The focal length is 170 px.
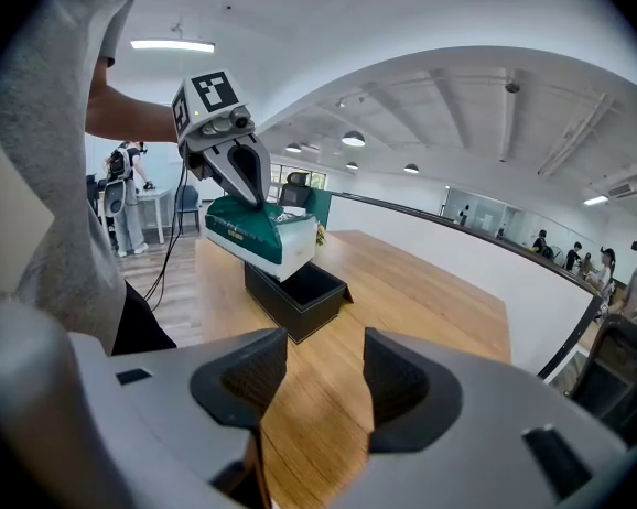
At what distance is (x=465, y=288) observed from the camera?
60.1 cm

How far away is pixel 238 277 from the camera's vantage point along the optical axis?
1.496 feet

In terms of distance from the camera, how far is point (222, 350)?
7.0 centimetres

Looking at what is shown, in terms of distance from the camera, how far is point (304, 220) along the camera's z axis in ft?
0.664

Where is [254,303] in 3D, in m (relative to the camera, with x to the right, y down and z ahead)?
(-0.152, 0.115, 0.374)

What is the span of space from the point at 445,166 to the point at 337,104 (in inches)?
154.70

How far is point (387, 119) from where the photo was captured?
3607 mm

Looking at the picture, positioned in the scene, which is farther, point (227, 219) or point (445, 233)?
point (445, 233)

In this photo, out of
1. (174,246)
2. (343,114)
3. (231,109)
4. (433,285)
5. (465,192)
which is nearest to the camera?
(231,109)

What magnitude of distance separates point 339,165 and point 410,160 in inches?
103.34

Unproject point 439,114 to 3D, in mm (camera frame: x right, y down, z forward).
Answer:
(2939, -3466, 2730)

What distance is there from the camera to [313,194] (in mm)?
1673

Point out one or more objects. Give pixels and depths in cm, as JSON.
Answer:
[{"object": "pack", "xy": [257, 235], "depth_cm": 18.8}, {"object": "empty black box", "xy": [301, 296], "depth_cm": 41.9}]

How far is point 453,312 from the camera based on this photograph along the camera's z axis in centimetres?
43.4

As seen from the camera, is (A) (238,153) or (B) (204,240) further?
(B) (204,240)

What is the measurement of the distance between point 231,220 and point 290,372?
24.8cm

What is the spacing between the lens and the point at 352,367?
0.262 meters

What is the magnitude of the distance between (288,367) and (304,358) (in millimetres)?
34
